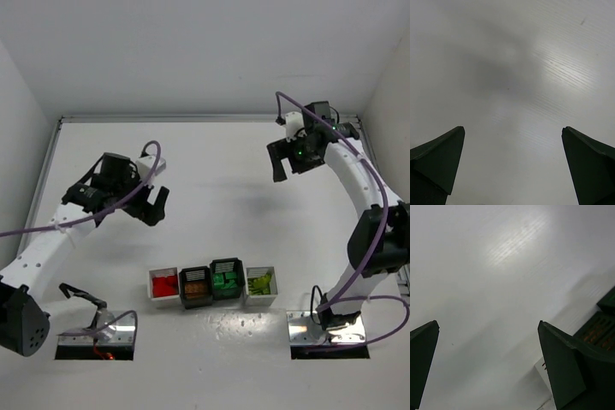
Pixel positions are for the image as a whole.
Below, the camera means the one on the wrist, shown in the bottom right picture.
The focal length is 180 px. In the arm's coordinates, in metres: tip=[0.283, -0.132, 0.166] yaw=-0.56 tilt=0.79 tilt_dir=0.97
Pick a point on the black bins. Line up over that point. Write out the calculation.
Black bins: pixel (608, 330)
Where the gripper would land: (487, 306)
Gap right in the picture ≈ 0.185 m
Gap up in the picture ≈ -0.034 m
Picture right, in the arm's axes = (cos(yaw), sin(yaw)) = (cos(-0.56), sin(-0.56)) = (0.847, -0.531)
Picture up, in the arm's axes = (-sin(yaw), cos(yaw)) = (0.531, 0.847)
Move = gap right × picture right + gap up × picture up = 0.185 × (0.847, -0.531) + (-0.034) × (0.531, 0.847) = (0.139, -0.127) m
New position = tip + move = (0.283, -0.132) + (0.139, -0.127) = (0.422, -0.259) m
Distance to move = √(0.139² + (-0.127)²) = 0.188 m
Already lined up (within 0.02 m)? 0.188 ≥ 0.02, so no
